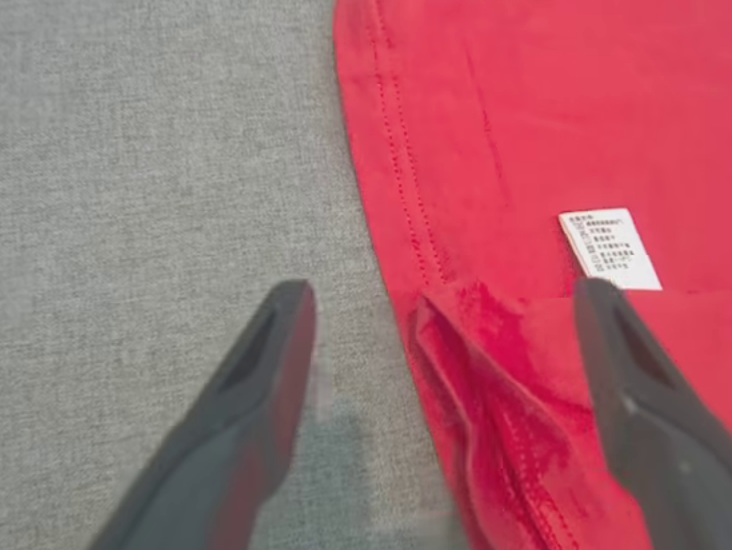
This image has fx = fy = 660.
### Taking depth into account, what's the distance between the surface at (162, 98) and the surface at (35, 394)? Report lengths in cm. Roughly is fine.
about 9 centimetres

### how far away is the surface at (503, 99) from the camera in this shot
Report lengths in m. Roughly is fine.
about 0.21 metres

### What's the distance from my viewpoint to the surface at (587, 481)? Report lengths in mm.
about 167 millimetres

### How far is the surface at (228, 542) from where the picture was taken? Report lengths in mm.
about 78 millimetres

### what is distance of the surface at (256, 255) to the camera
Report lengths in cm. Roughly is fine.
about 20 centimetres

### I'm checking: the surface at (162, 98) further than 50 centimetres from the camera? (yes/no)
no

